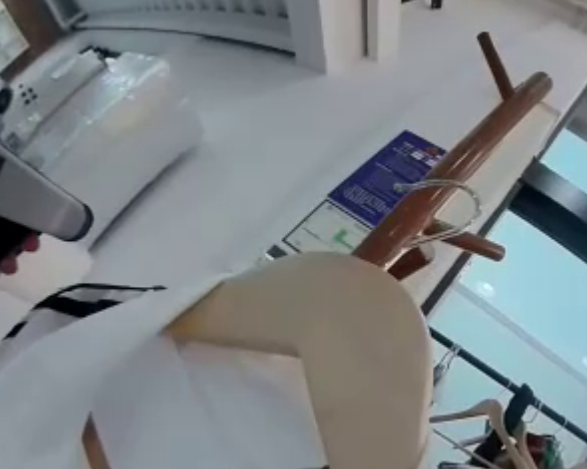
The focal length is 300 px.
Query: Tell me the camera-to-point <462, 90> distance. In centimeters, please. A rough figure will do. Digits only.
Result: 125
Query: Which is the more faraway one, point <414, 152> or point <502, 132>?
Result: point <414, 152>
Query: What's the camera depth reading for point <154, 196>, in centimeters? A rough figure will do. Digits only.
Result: 127
